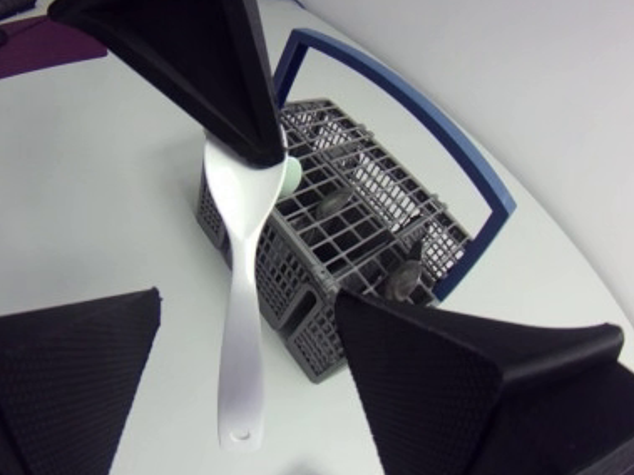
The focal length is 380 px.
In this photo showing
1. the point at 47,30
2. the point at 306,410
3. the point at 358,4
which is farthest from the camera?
the point at 358,4

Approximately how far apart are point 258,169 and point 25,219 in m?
0.325

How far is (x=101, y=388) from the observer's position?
0.233 ft

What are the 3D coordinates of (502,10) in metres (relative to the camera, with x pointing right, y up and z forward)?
(0.359, 0.391, 0.544)

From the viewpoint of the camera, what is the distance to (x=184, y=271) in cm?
34.2

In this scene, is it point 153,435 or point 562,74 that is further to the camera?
point 562,74

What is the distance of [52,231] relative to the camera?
31.1 centimetres

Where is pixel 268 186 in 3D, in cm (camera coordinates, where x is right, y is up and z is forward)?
(-1.6, 1.7, 12.8)

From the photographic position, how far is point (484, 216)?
0.552 meters

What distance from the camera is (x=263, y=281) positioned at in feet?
1.032

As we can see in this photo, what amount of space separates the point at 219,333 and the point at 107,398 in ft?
0.826

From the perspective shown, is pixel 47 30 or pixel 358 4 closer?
pixel 47 30

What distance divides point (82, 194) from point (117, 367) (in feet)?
1.126

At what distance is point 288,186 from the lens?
0.851 feet

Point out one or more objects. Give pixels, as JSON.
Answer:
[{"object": "white spatula", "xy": [243, 303]}]

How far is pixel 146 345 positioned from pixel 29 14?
0.855 metres

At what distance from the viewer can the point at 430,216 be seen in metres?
0.312

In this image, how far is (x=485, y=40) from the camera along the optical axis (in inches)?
23.59
